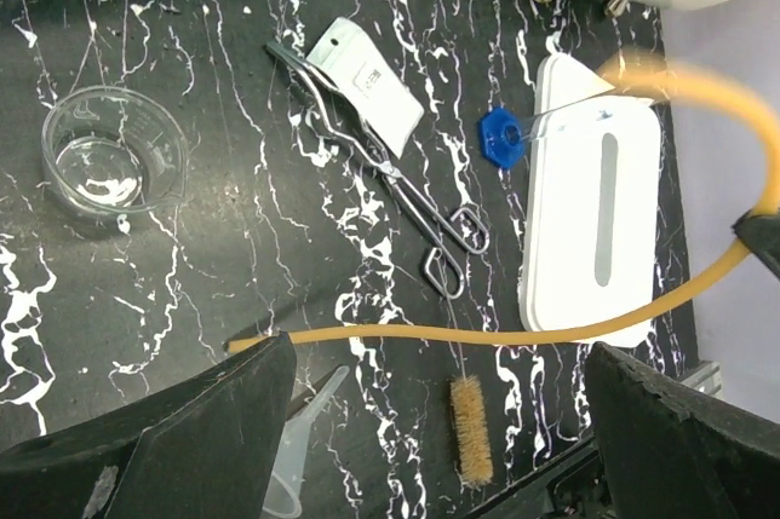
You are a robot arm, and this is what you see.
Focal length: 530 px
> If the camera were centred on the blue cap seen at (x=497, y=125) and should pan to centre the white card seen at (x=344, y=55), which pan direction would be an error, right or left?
right
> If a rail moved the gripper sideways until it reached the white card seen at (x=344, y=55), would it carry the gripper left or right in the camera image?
left
